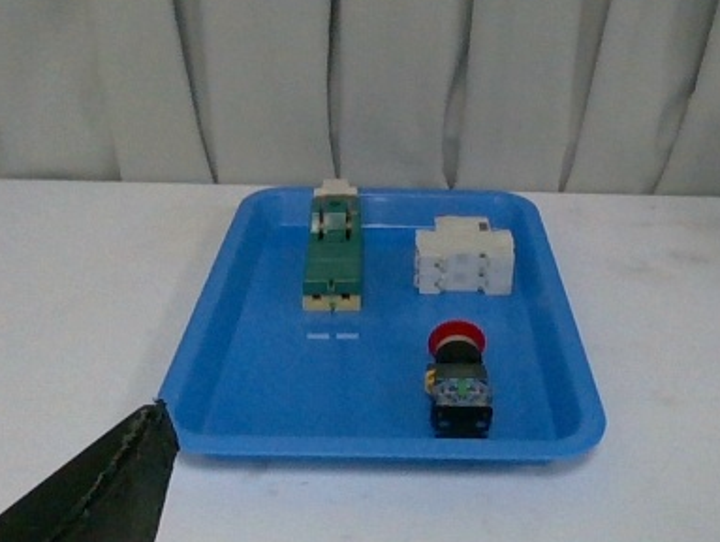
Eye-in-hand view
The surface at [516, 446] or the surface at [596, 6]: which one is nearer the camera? The surface at [516, 446] is nearer.
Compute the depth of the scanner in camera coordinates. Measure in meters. I can't find the scanner in this picture.
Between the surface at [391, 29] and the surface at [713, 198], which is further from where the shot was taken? The surface at [713, 198] sits farther back.
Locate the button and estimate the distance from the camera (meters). [459, 381], 0.460m
